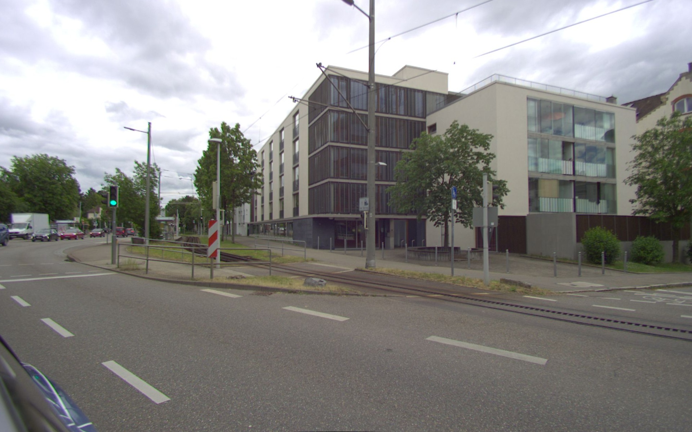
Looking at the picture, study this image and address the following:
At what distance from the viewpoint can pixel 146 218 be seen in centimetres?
2837

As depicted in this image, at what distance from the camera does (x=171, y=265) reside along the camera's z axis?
45.5 ft

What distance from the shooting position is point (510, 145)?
23.8 m

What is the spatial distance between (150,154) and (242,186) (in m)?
7.96

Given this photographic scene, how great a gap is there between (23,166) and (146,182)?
2703 inches

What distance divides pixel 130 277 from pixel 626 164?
34.2 m

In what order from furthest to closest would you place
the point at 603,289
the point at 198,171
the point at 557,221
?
the point at 198,171, the point at 557,221, the point at 603,289

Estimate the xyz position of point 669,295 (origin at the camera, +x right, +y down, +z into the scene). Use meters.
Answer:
(9.05, 2.15, 9.90)

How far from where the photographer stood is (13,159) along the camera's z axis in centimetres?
7798

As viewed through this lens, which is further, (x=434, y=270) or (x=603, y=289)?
(x=434, y=270)

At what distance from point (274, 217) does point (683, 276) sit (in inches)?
1500

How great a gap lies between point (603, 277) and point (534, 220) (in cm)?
794

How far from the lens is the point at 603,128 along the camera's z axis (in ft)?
90.9

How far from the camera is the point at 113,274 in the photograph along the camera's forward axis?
10524 millimetres

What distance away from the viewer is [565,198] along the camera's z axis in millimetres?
25875

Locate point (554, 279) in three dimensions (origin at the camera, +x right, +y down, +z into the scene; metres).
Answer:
(7.31, 2.14, 12.26)

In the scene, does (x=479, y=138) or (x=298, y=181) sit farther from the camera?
(x=298, y=181)

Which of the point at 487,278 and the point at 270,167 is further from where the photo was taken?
the point at 270,167

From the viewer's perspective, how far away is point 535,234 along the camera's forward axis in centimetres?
2067

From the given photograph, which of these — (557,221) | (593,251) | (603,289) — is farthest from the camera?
(557,221)

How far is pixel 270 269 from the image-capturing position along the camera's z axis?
42.8ft

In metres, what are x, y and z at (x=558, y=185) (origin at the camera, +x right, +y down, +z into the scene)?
(15.39, -2.04, 25.43)

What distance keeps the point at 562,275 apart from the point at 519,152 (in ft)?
42.4
